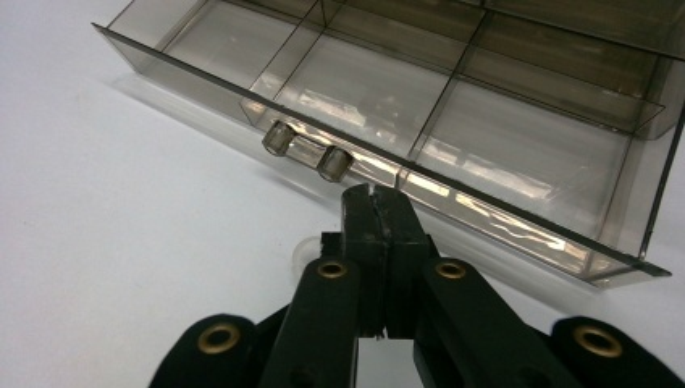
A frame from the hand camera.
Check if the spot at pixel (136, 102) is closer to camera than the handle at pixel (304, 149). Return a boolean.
False
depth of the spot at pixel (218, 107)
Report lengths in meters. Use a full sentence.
The spot at pixel (218, 107) has a depth from the camera of 0.160 meters.
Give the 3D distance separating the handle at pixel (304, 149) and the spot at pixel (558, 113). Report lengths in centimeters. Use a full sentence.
Measured in 3D, the distance from the handle at pixel (304, 149) to the spot at pixel (558, 113) is 10.8 centimeters.
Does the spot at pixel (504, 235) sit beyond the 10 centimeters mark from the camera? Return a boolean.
True
